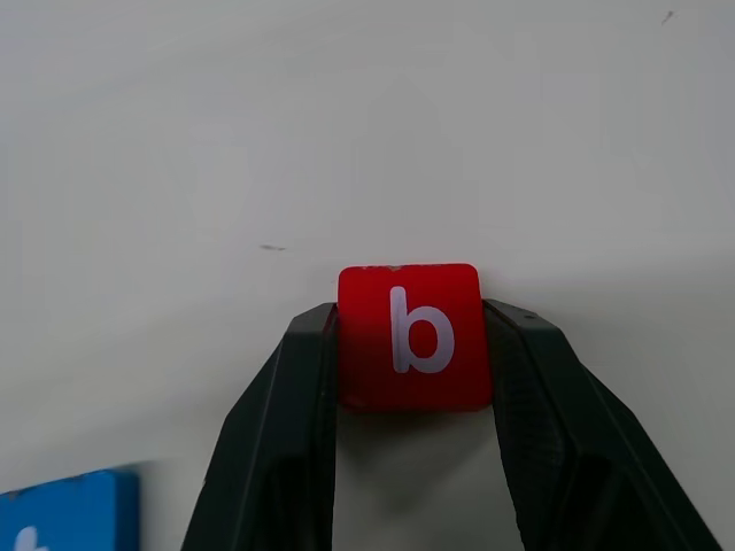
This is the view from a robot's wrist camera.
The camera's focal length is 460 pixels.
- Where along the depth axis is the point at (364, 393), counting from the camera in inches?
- From the lens, the point at (364, 393) is about 3.5 in away.
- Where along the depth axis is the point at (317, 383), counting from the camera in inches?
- From the lens, the point at (317, 383) is about 2.7 in away.
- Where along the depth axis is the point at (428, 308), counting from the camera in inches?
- From the lens, the point at (428, 308) is about 3.7 in away.
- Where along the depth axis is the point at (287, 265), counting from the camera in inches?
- From the lens, the point at (287, 265) is about 5.1 in away.
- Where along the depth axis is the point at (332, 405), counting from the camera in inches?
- From the lens, the point at (332, 405) is about 3.1 in away.
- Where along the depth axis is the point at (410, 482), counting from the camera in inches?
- From the lens, the point at (410, 482) is about 4.0 in away.
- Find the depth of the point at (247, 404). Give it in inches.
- Measured from the camera, the point at (247, 404) is 2.7 in away.
